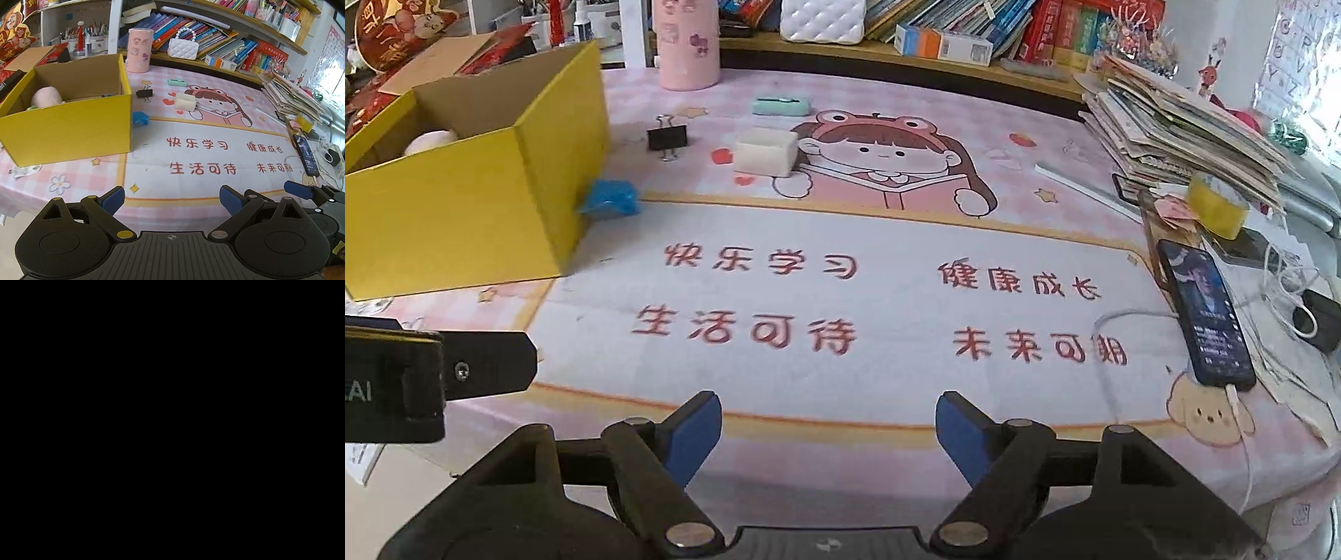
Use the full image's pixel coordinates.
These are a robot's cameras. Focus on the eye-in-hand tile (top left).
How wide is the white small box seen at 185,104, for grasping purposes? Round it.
Something like 6 centimetres.
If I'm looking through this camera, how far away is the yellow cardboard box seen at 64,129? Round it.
Approximately 20 centimetres.
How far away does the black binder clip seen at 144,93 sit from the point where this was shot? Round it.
Somewhere near 42 centimetres.
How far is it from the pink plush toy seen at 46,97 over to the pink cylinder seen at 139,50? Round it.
35 centimetres
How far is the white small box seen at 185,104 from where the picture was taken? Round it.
That's 41 centimetres.
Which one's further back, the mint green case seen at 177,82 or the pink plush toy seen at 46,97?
That would be the mint green case.
